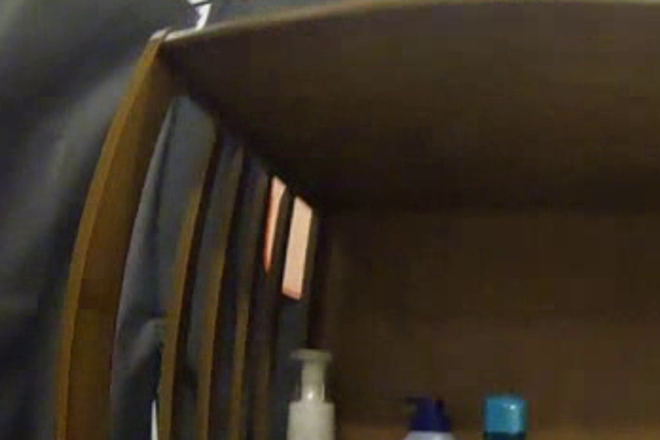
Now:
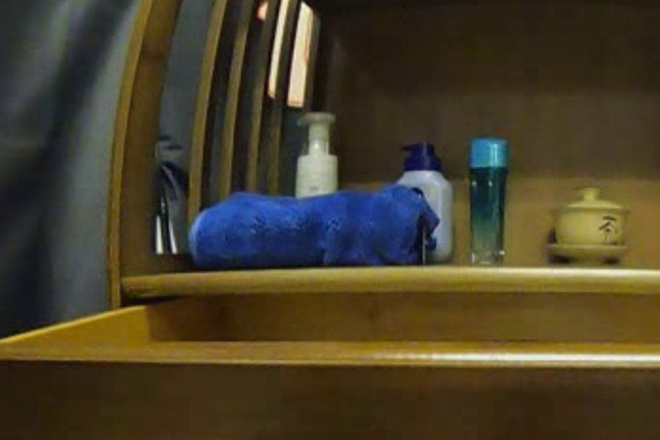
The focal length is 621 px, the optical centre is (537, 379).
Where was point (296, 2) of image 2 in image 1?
[288, 198]
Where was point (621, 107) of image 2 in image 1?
[653, 339]
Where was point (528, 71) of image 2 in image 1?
[549, 295]
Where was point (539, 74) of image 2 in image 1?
[562, 300]
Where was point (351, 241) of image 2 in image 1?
out of view
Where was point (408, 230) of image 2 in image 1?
out of view
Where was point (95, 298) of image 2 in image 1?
out of view
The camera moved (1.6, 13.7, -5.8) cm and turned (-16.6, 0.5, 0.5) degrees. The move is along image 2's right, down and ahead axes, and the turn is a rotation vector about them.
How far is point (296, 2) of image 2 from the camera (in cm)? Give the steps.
In image 1: (288, 198)
Lens distortion: too large to triangulate
Depth by eye ≈ 54.2 cm
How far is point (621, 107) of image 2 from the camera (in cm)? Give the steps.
In image 1: (653, 339)
Lens distortion: too large to triangulate
Depth by eye ≈ 66.6 cm
